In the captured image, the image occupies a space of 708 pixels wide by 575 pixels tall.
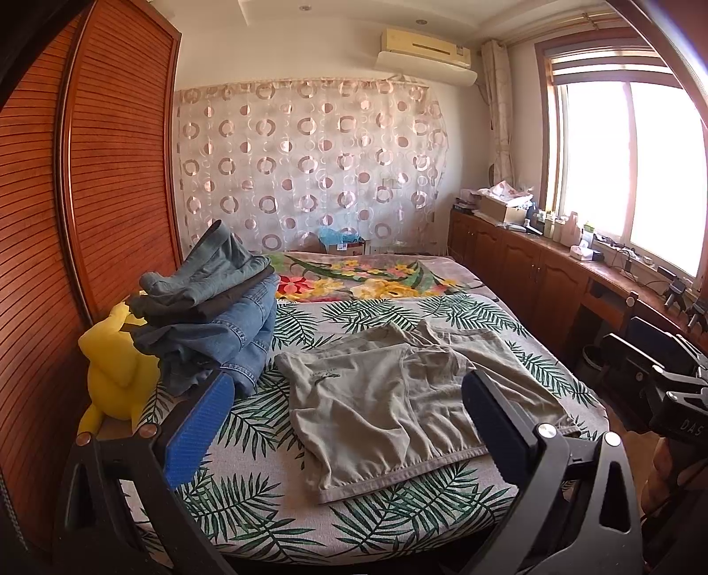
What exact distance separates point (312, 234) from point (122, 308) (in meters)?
1.81

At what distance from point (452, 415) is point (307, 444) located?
0.609 ft

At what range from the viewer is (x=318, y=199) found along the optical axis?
212.8cm

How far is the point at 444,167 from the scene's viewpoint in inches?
83.82

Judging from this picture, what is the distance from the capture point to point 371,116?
6.162 feet

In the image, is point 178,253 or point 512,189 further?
point 512,189

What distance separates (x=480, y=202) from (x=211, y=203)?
2205 millimetres

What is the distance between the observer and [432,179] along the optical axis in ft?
7.05

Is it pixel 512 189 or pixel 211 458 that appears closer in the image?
pixel 211 458

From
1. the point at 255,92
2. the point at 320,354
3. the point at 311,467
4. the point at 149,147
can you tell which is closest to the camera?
the point at 311,467

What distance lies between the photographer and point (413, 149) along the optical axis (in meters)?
2.02

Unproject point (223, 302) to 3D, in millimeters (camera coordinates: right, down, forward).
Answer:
(-168, 7, 343)

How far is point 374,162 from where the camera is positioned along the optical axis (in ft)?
6.73

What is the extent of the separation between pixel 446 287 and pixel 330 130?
1554 millimetres

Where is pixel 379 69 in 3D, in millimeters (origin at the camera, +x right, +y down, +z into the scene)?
(265, -1903, 1678)

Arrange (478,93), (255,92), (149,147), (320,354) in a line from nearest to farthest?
(320,354) → (149,147) → (255,92) → (478,93)

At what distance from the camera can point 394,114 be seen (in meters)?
1.89

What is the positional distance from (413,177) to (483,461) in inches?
89.38

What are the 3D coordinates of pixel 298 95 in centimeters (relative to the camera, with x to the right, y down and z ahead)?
(-39.9, -161.2, 171.8)

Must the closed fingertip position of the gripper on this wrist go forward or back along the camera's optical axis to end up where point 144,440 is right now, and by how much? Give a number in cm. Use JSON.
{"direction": "back", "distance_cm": 7.3}

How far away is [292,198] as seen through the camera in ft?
6.85

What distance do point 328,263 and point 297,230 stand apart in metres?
0.82

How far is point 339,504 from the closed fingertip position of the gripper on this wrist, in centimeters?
19.4

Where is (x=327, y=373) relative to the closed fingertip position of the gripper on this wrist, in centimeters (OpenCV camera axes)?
(-3.0, 7.6, 25.5)

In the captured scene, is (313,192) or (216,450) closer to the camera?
(216,450)

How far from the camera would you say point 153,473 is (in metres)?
0.05

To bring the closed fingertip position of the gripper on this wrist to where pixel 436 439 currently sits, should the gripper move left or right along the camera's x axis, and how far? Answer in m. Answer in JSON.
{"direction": "right", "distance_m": 0.104}
